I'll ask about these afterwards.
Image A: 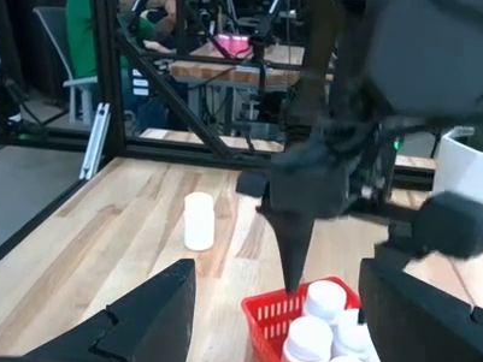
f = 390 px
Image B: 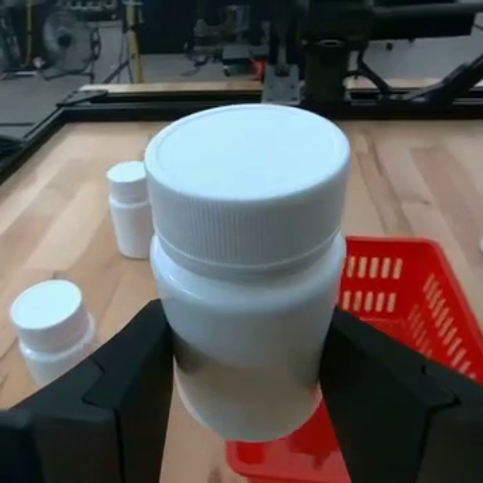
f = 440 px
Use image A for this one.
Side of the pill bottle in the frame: right.
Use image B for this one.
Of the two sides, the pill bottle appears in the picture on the left.
